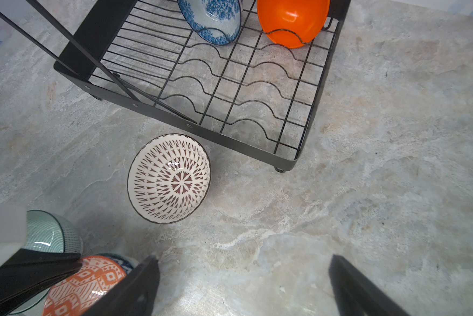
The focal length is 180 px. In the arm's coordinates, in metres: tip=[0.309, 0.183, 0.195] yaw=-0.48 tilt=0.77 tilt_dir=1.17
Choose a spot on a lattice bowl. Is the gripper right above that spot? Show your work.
Lattice bowl: at (169, 178)
Where the gripper would land: (253, 236)
Gap right in the image: about -0.130 m
Gap up in the image: about 0.081 m
Image right, in the arm's axes = (cos(yaw), sin(yaw)) = (cos(-0.48), sin(-0.48)) = (0.887, -0.462)
Image up, in the arm's axes = (-sin(yaw), cos(yaw)) = (0.462, 0.887)
Move = gap right * image right + gap up * image up = -0.130 * (0.887, -0.462) + 0.081 * (0.462, 0.887) = (-0.078, 0.132) m
Goal = tip + move = (0.309, 0.183) + (-0.078, 0.132) = (0.231, 0.315) m
Length of the move = sqrt((-0.078)^2 + 0.132^2) = 0.153 m
Lined up (within 0.02 m)? 0.153 >= 0.02, so no
